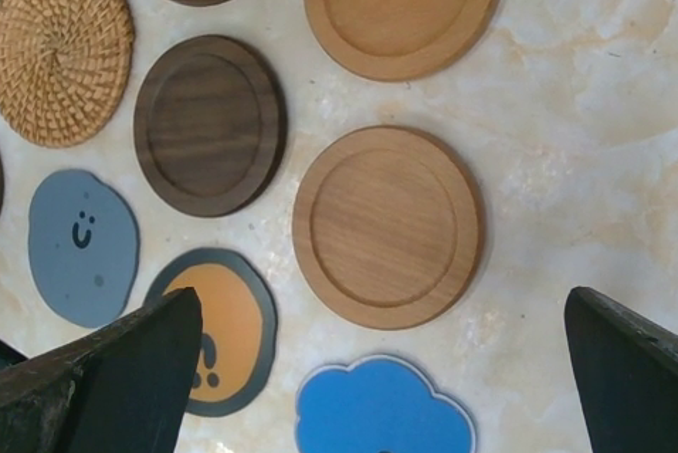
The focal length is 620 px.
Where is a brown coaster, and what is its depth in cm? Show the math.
Pixel: (387, 206)
Endpoints: (387, 128), (387, 328)
Apparent size = 328 - 128 = 200 px
Physical size ≈ 8.8 cm
Distance from the camera = focal length * physical size / apparent size = 620 * 8.8 / 200 = 27.3 cm
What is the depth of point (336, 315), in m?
0.288
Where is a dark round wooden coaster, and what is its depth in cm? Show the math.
Pixel: (209, 104)
Endpoints: (209, 36), (209, 216)
Apparent size = 216 - 36 = 180 px
Physical size ≈ 8.9 cm
Distance from the camera = focal length * physical size / apparent size = 620 * 8.9 / 180 = 30.7 cm
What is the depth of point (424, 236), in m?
0.264
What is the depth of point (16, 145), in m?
0.358
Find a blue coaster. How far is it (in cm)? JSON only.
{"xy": [383, 430], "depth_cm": 28.1}
